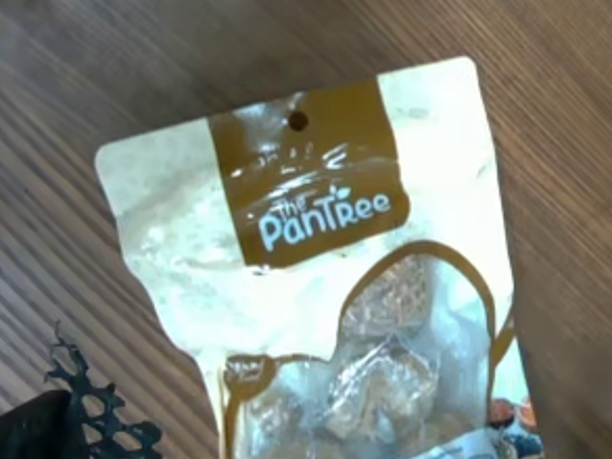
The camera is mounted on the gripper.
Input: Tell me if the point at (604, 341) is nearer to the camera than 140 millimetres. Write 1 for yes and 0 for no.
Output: 0
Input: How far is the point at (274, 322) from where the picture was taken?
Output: 280 millimetres
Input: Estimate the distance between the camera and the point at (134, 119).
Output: 287 millimetres
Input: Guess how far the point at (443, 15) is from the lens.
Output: 282 millimetres
